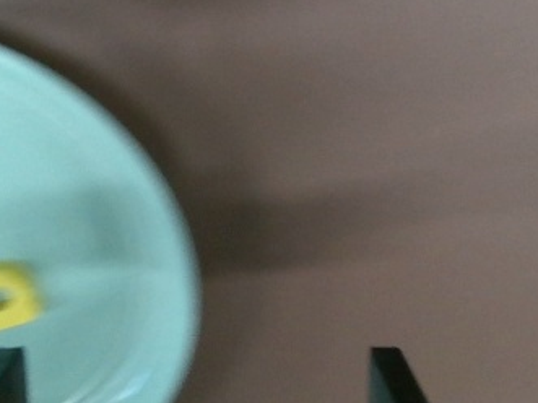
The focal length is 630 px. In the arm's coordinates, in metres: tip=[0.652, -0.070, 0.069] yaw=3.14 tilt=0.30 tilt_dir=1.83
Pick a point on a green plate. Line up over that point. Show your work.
Green plate: pixel (122, 202)
Where the gripper would land: (194, 220)
Gap right in the picture ≈ -0.024 m
Gap up in the picture ≈ 0.016 m
Picture right, in the arm's axes = (cos(yaw), sin(yaw)) = (cos(3.14), sin(3.14)) = (-1.000, 0.002)
Picture up, in the arm's axes = (-sin(yaw), cos(yaw)) = (-0.002, -1.000)
Move = gap right × picture right + gap up × picture up = -0.024 × (-1.000, 0.002) + 0.016 × (-0.002, -1.000) = (0.024, -0.016) m
New position = tip + move = (0.652, -0.070) + (0.024, -0.016) = (0.676, -0.086) m
Distance to move = √(0.024² + (-0.016)²) = 0.029 m
Lined up to begin with (within 0.02 m)? 0.029 ≥ 0.02, so no
